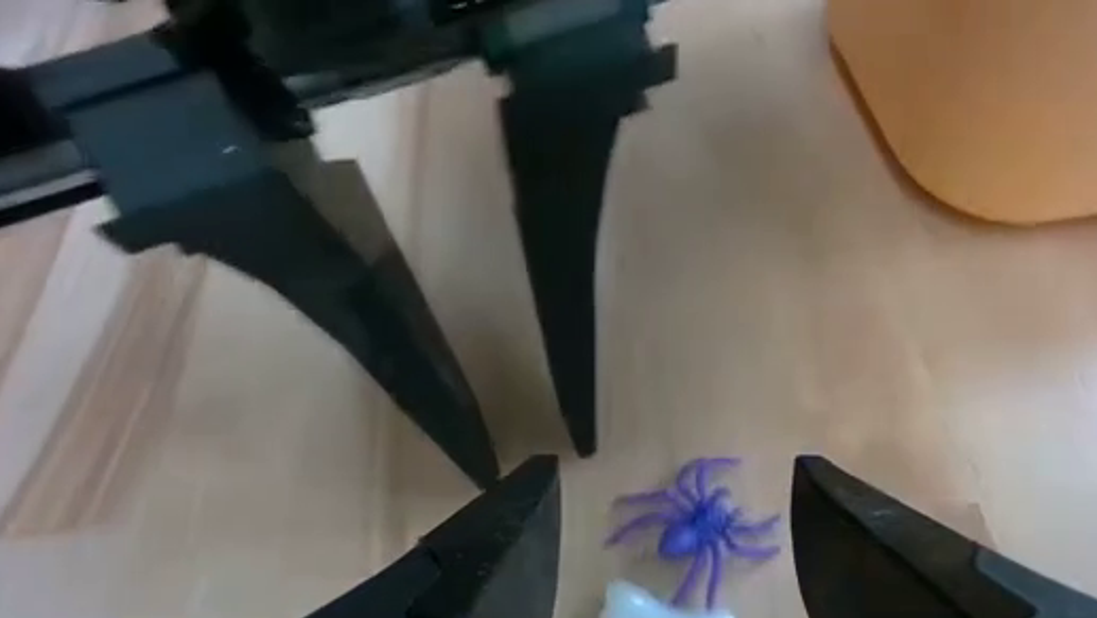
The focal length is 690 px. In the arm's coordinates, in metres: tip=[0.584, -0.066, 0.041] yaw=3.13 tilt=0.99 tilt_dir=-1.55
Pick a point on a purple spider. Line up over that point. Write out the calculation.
Purple spider: pixel (705, 527)
Where the gripper would land: (684, 567)
Gap right in the picture ≈ 0.005 m
Gap up in the picture ≈ 0.008 m
Picture right, in the arm's axes = (cos(yaw), sin(yaw)) = (cos(3.13), sin(3.13)) = (-1.000, 0.012)
Picture up, in the arm's axes = (-sin(yaw), cos(yaw)) = (-0.012, -1.000)
Move = gap right × picture right + gap up × picture up = 0.005 × (-1.000, 0.012) + 0.008 × (-0.012, -1.000) = (-0.005, -0.008) m
Goal = tip + move = (0.584, -0.066) + (-0.005, -0.008) = (0.579, -0.074) m
Distance to move = √((-0.005)² + (-0.008)²) = 0.009 m
Lined up before the move (within 0.02 m)? 0.009 < 0.02, so yes
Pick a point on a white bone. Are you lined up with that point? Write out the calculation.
White bone: pixel (635, 614)
Where the gripper would land: (684, 567)
Gap right in the picture ≈ -0.009 m
Gap up in the picture ≈ -0.008 m
Picture right, in the arm's axes = (cos(yaw), sin(yaw)) = (cos(3.13), sin(3.13)) = (-1.000, 0.012)
Picture up, in the arm's axes = (-sin(yaw), cos(yaw)) = (-0.012, -1.000)
Move = gap right × picture right + gap up × picture up = -0.009 × (-1.000, 0.012) + (-0.008) × (-0.012, -1.000) = (0.009, 0.008) m
Goal = tip + move = (0.584, -0.066) + (0.009, 0.008) = (0.593, -0.058) m
Distance to move = √(0.009² + 0.008²) = 0.012 m
Lined up (within 0.02 m)? 0.012 < 0.02, so yes
